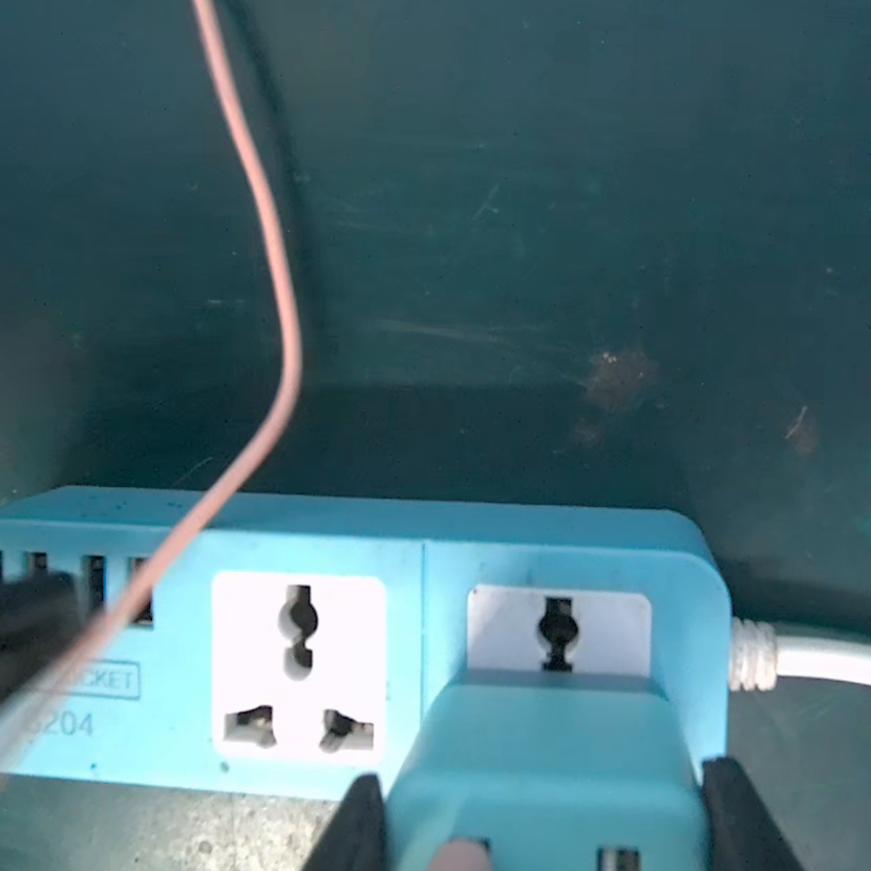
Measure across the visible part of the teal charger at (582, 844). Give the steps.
Real span ~ 3.7 cm
Endpoints: (391, 847), (707, 843)
Span in pixels = sqrt((707 - 391)**2 + (847 - 843)**2) = 316 px
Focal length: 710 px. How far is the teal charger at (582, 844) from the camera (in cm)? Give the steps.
Distance from the camera = focal length * real span / span in pixels = 710 * 3.7 / 316 = 8.3 cm
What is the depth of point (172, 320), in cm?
16.7
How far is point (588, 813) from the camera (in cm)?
8.2
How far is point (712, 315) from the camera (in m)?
0.155
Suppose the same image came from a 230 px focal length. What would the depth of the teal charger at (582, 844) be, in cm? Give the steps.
Distance from the camera = focal length * real span / span in pixels = 230 * 3.7 / 316 = 2.7 cm
